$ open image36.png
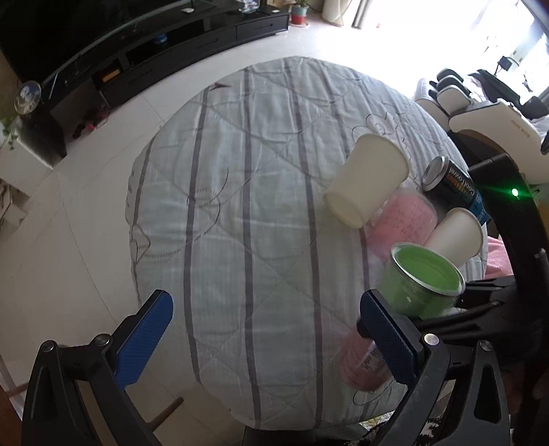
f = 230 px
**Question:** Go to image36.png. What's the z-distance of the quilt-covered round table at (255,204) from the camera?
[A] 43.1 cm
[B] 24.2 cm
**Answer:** B

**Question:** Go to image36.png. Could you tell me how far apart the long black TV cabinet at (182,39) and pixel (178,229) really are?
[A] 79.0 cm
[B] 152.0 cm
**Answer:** B

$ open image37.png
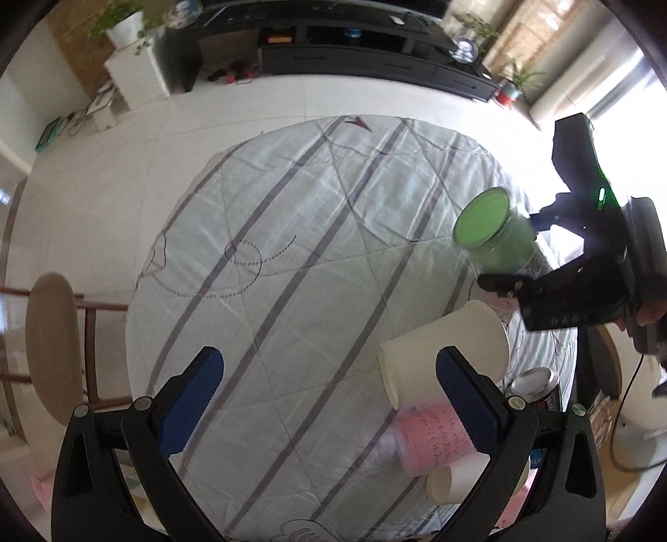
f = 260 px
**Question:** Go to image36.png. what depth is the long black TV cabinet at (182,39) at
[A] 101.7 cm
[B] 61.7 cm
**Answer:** A

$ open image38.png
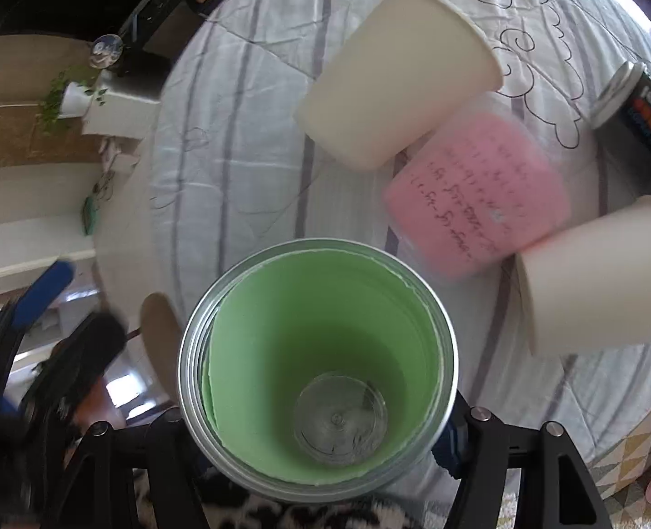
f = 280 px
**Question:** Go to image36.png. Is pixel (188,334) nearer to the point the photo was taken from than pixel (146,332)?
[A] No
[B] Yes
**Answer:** A

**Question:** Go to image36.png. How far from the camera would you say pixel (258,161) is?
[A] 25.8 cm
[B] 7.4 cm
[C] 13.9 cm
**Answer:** A

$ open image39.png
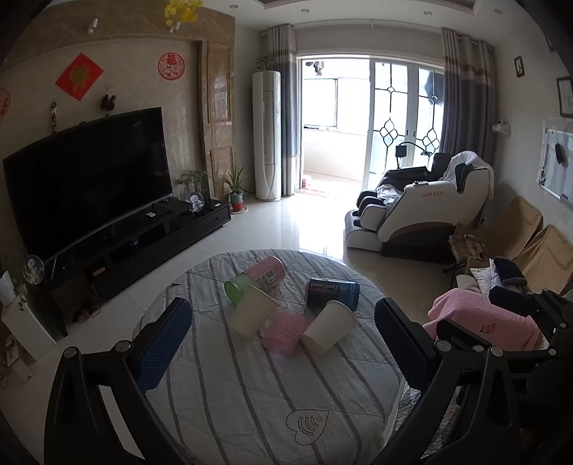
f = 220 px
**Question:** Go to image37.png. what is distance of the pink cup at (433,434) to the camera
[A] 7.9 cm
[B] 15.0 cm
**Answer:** B

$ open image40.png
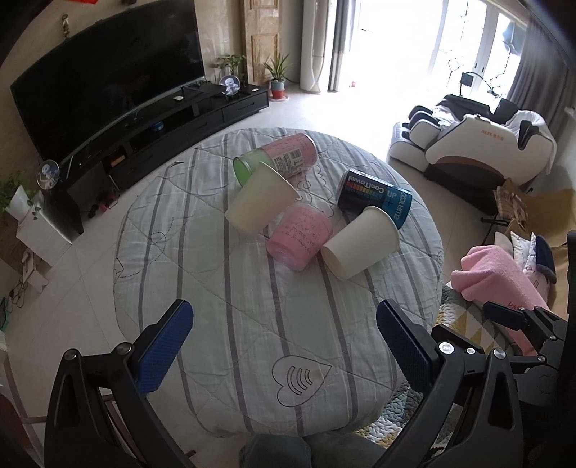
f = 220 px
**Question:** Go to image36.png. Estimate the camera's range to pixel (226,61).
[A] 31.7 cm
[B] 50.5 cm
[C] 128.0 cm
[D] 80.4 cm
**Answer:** C

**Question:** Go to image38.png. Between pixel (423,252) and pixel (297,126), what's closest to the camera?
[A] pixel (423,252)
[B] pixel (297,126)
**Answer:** A

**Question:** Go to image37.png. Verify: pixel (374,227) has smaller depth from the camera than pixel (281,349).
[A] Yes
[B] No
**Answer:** B

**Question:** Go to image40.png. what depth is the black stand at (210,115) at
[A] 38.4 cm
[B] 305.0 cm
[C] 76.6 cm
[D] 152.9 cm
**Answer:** D

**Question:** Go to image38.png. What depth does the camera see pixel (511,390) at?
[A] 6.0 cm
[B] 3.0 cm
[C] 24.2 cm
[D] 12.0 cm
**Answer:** D

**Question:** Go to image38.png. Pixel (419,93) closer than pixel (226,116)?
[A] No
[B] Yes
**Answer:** B

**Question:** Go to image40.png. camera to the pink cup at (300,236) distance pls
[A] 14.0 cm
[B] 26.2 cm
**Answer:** B

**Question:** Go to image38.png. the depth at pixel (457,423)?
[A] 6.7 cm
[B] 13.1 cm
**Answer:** A

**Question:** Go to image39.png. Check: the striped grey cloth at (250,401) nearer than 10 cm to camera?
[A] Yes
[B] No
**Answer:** B

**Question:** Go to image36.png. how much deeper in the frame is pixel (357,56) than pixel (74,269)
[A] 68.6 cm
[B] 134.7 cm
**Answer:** A

